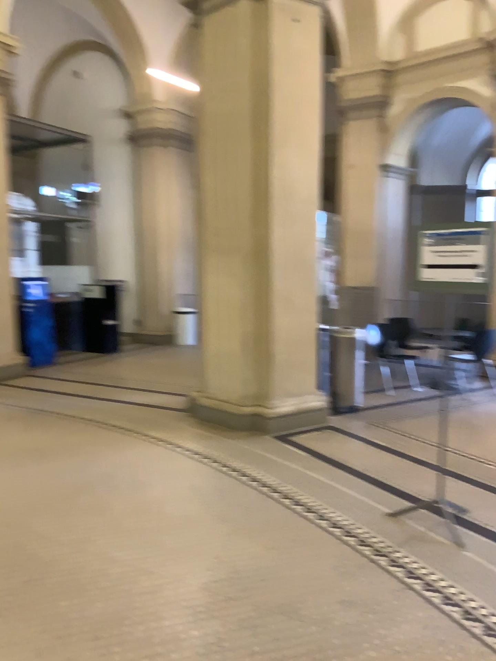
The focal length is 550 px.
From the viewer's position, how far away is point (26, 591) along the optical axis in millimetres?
2670

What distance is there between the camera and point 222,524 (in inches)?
132

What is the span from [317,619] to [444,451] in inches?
98.8

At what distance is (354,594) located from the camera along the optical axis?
2646 mm

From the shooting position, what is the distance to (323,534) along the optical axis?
3219 millimetres

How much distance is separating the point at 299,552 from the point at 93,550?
3.72 feet

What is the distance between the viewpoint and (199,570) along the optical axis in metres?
2.84

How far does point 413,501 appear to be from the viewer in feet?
12.1

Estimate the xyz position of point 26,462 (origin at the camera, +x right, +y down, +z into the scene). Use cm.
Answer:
(-175, 110, 437)

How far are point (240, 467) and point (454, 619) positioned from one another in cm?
209

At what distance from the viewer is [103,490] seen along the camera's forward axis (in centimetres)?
384

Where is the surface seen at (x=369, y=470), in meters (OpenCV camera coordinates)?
(0.93, 1.12, 4.22)

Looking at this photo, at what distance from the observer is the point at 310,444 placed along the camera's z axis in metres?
4.84

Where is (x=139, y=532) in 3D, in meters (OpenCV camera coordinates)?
(-0.63, 1.22, 3.24)

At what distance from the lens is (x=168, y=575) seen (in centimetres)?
280
